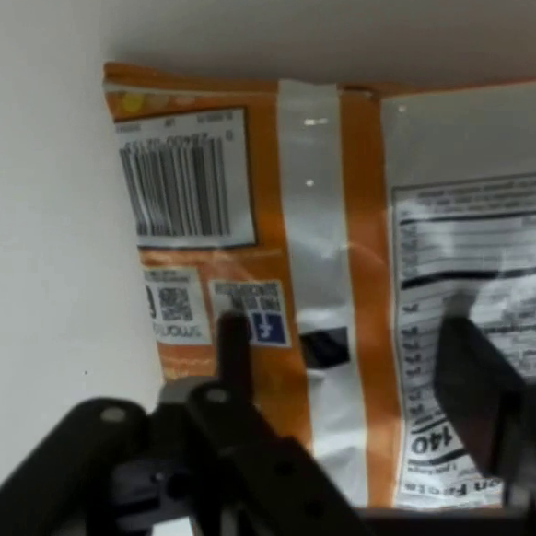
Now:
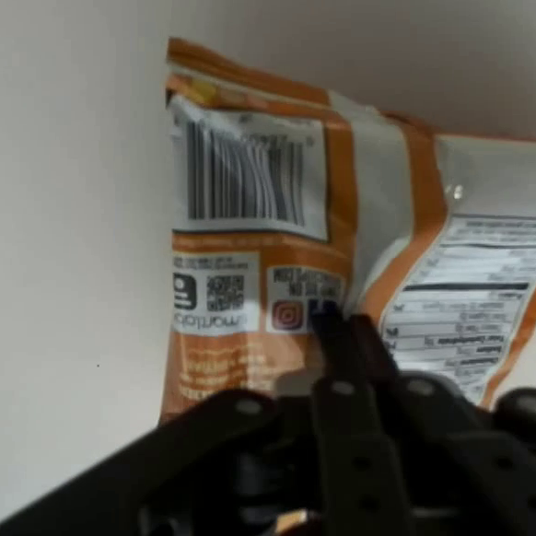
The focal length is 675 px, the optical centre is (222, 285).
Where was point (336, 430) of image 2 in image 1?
on the gripper
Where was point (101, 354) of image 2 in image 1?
[85, 359]
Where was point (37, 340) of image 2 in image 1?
[11, 347]
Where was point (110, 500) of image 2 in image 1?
on the gripper
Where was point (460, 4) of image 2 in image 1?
out of view
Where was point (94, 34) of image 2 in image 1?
out of view
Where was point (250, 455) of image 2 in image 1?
on the gripper
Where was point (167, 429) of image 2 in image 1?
on the gripper
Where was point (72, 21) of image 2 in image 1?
out of view
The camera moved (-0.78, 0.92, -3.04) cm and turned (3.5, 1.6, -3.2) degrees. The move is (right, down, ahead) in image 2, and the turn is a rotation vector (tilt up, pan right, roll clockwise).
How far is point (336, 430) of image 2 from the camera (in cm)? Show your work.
Same point in image 1: it moves with the camera, so can't triangulate
Depth by eye ≈ 10.8 cm
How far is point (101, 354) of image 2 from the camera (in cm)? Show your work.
Same point in image 1: (85, 359)
Lens distortion: small
Corrected for the turn = (85, 359) rotated by (-3.5, -1.6, 3.2) degrees = (59, 393)
Disparity in x = 59 − 101 = -42 px
Pixels from centre = 59 − 222 = -163 px
Depth = (focal length × move right − pixels from centre × move ahead) / disparity = (675 × (-0.78) − (-163) × (-3.04)) / (-42) = (-526.5 − 495.52) / (-42) = -1022.02 / (-42) = 24.3 cm
